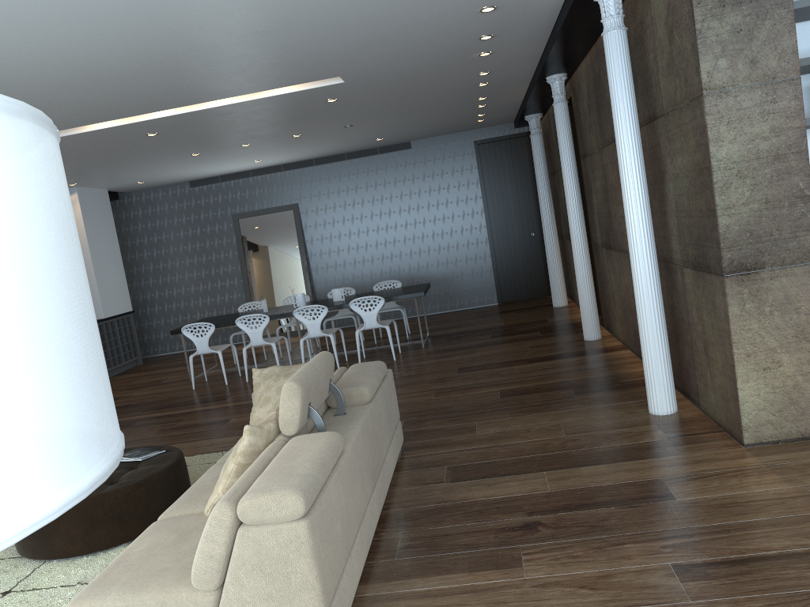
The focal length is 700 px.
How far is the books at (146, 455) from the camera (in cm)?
463.3
